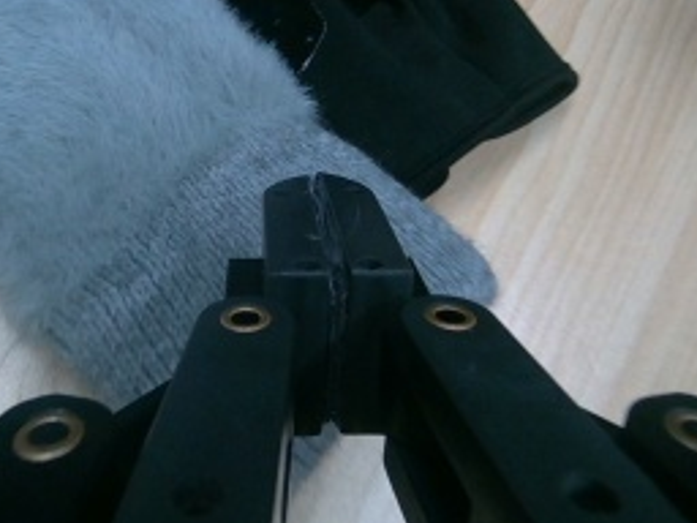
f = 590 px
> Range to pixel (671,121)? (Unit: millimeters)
215 mm
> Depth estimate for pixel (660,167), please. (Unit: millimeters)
205 mm
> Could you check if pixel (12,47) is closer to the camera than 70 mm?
no
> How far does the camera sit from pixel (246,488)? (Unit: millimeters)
51 mm
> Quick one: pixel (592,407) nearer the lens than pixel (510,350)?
no
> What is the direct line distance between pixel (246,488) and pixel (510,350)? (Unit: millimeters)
37 mm
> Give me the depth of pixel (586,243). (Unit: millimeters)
185 mm
